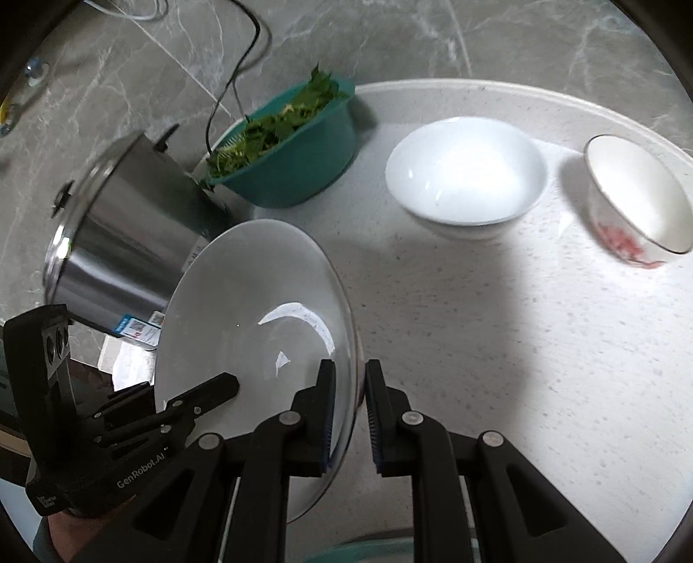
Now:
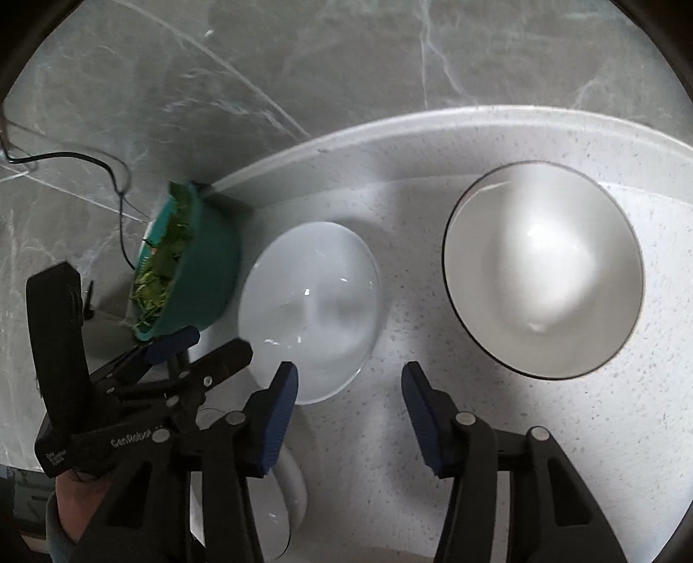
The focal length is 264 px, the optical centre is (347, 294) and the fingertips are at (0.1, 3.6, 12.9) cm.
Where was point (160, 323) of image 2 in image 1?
[242, 176]
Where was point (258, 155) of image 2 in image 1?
[417, 74]
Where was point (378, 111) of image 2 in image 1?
[533, 79]
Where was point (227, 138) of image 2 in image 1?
[399, 49]
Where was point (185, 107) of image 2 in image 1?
[385, 7]
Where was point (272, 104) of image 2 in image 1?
[460, 38]
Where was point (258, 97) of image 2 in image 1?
[453, 28]
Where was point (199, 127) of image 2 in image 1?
[382, 30]
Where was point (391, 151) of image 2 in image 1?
[532, 109]
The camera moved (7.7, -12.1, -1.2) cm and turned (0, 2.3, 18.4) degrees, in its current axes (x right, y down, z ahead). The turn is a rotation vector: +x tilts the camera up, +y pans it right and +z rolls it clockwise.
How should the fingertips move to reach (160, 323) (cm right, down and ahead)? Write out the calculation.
Match in image 1: (242, 176)
Lens distortion: too large to triangulate
Depth by eye: about 23.2 cm
Right of the camera: about -20.1 cm
Down from the camera: about 3.2 cm
Offset = (right, down, depth) - fingertips = (-20.1, 3.2, 23.2) - (0.1, 3.6, 12.9) = (-20.2, -0.4, 10.3) cm
Between the fingers? no
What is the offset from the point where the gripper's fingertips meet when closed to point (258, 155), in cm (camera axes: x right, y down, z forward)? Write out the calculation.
Match in image 1: (417, 74)
Lens distortion: too large to triangulate
Depth by eye: about 22.8 cm
Right of the camera: about -8.9 cm
Down from the camera: about -13.9 cm
Offset = (right, down, depth) - fingertips = (-8.9, -13.9, 22.8) - (0.1, 3.6, 12.9) = (-9.0, -17.5, 9.9) cm
Between the fingers? no
